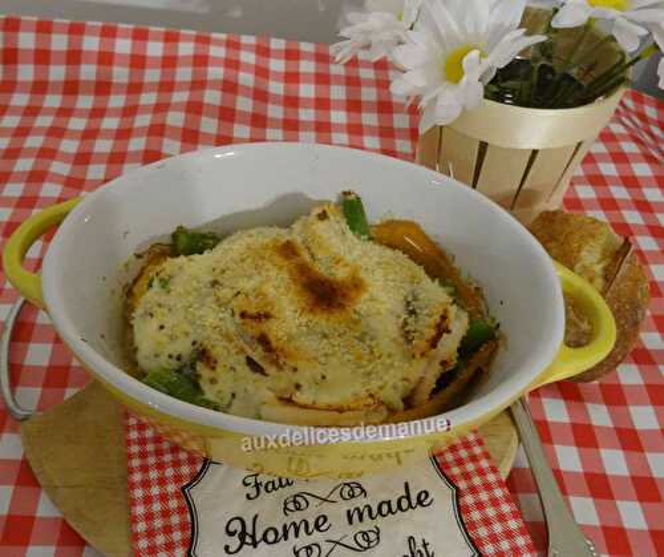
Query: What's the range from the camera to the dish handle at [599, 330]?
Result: It's about 426 mm away.
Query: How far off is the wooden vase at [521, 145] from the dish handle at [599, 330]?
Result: 122 mm or so.
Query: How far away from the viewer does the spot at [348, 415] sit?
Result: The camera is 403 mm from the spot at [348, 415].
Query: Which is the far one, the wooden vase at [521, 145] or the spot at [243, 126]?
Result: The spot at [243, 126] is further.
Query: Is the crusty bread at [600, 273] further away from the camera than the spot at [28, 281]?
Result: yep
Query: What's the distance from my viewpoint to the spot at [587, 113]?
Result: About 502 mm.
